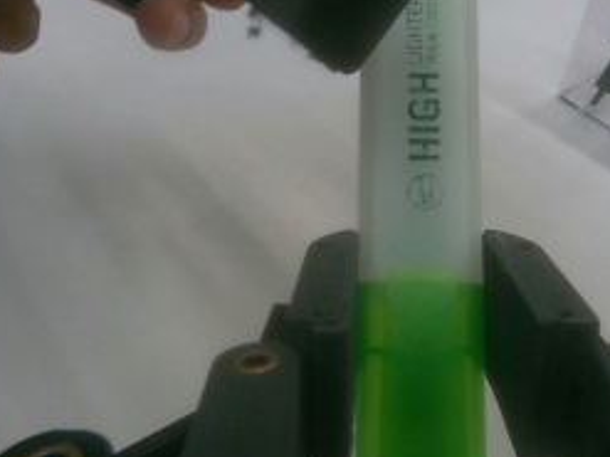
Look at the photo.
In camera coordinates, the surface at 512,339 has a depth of 73 mm.
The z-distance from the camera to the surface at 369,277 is 83 mm.
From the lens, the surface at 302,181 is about 242 mm away.
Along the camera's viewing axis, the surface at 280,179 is 243 mm out.
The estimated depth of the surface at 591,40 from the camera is 248 mm.
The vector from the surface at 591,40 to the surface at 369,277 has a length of 233 mm.
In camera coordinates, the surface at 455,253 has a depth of 80 mm.
